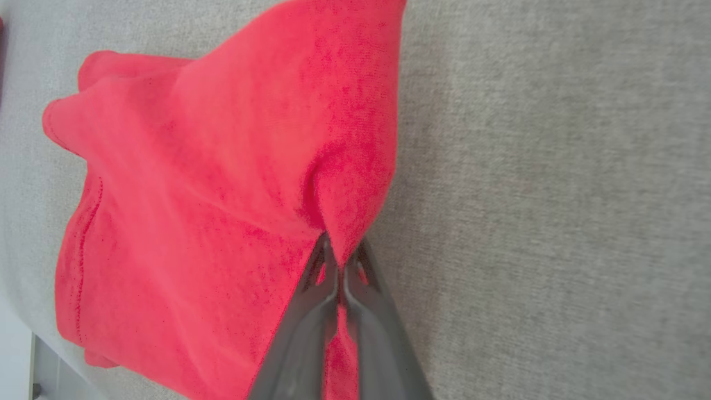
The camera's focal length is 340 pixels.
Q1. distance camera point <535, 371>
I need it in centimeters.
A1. 9.5 centimeters

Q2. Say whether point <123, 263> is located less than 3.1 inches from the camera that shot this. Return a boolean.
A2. false

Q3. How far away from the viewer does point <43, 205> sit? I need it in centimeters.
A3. 24.9 centimeters

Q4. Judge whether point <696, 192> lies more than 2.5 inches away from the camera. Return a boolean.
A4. true

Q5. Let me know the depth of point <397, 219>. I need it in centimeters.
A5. 11.6 centimeters

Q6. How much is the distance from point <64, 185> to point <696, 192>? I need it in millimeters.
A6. 322 millimeters

